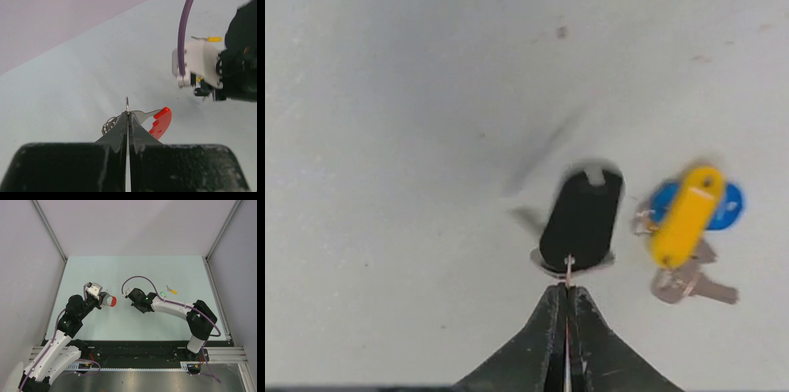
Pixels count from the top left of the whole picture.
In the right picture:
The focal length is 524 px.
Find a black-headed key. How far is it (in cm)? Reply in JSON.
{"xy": [580, 220], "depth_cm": 21.5}
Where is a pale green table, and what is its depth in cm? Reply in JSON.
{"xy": [338, 114], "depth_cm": 16.9}
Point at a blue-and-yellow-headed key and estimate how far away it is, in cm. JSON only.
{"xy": [691, 218], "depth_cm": 22.6}
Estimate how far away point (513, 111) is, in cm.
18.9
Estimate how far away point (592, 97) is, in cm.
19.7
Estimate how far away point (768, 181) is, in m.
0.243
